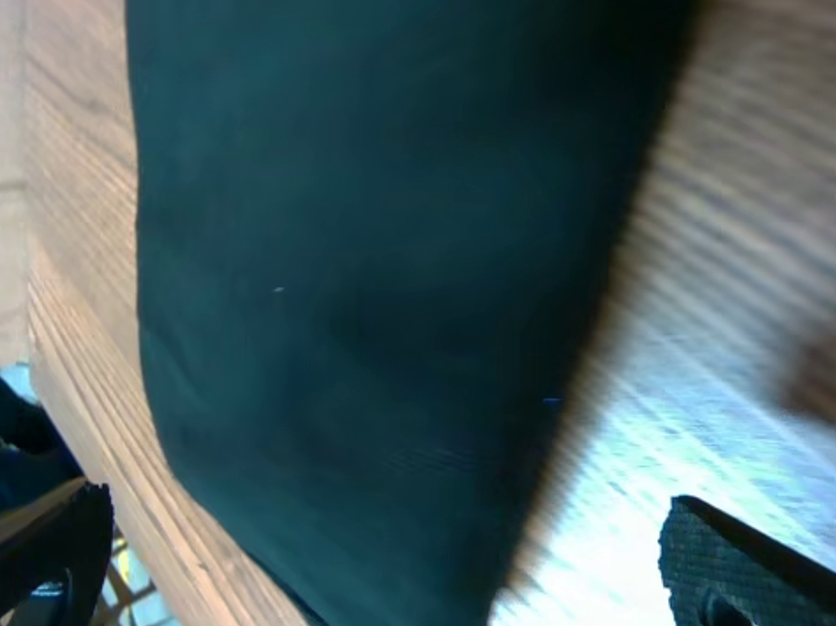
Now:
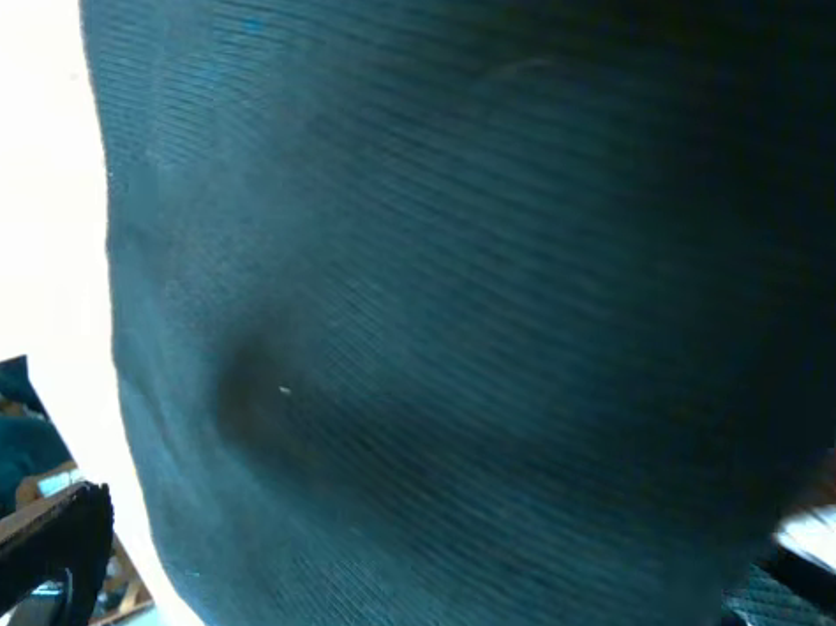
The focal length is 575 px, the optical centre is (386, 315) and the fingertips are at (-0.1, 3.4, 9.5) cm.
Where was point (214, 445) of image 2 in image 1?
[231, 360]
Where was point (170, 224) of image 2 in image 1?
[190, 202]
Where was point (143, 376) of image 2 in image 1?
[164, 326]
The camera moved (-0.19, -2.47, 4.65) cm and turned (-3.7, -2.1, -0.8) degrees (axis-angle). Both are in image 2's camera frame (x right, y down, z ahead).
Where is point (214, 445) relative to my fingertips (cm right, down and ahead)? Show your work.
In image 1: (231, 360)
Lens distortion: small
Without the rotation = (231, 360) rotated by (3.7, 2.1, 0.8) degrees = (253, 321)
Disparity in y = 321 − 445 = -124 px
Pixels from centre = 321 − 315 = 6 px
Depth = (focal length × move down − pixels from centre × move ahead) ÷ disparity = (575 × (-2.47) − 6 × 4.65) ÷ (-124) = (-1420.25 − 27.9) ÷ (-124) = -1448.15 ÷ (-124) = 11.7 cm
Right of the camera = (x − centre x) × depth ÷ focal length = (214 − 386) × 11.7 ÷ 575 = -3.5 cm
Down from the camera = (y − centre y) × depth ÷ focal length = (445 − 315) × 11.7 ÷ 575 = 2.6 cm
From the fingertips = (right, down, depth) − fingertips = (-3.5, 2.6, 11.7) − (-0.1, 3.4, 9.5) = (-3.4, -0.8, 2.2) cm
Would the fingertips close on that exact spot? no
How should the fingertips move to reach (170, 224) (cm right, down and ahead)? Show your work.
In image 1: (190, 202)
Lens distortion: small
Without the rotation = (190, 202) rotated by (3.7, 2.1, 0.8) degrees = (212, 162)
Disparity in y = 162 − 224 = -62 px
Pixels from centre = 162 − 315 = -153 px
Depth = (focal length × move down − pixels from centre × move ahead) ÷ disparity = (575 × (-2.47) − (-153) × 4.65) ÷ (-62) = (-1420.25 − (-711.45)) ÷ (-62) = -708.8 ÷ (-62) = 11.4 cm
Right of the camera = (x − centre x) × depth ÷ focal length = (170 − 386) × 11.4 ÷ 575 = -4.3 cm
Down from the camera = (y − centre y) × depth ÷ focal length = (224 − 315) × 11.4 ÷ 575 = -1.8 cm
From the fingertips = (right, down, depth) − fingertips = (-4.3, -1.8, 11.4) − (-0.1, 3.4, 9.5) = (-4.2, -5.2, 1.9) cm
Would the fingertips close on that exact spot? no
